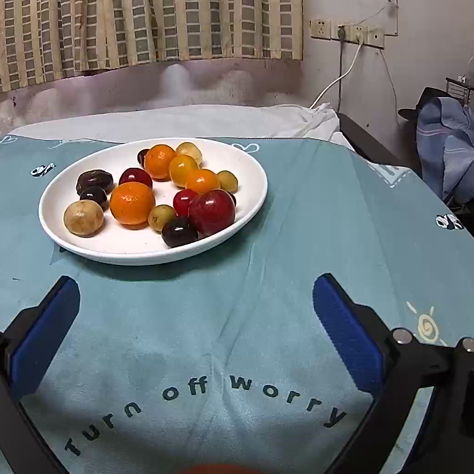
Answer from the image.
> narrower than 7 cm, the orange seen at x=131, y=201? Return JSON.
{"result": true}
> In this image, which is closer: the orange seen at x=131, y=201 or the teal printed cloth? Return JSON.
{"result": "teal printed cloth"}
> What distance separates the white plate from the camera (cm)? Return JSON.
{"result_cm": 26.3}
